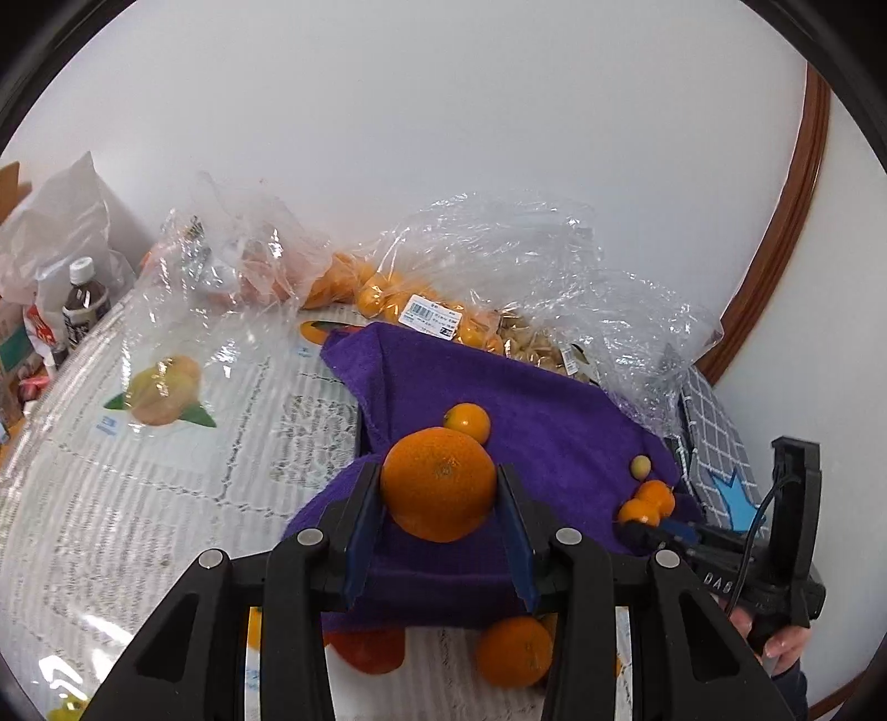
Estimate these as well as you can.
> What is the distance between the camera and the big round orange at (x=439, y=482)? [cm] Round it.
The camera is 10 centimetres from the big round orange at (x=439, y=482).
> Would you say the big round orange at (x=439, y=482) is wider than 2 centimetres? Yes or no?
yes
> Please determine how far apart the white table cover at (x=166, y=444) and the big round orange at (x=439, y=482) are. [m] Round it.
Close to 0.17 metres.
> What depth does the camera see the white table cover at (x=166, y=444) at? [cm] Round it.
The depth is 16 centimetres.
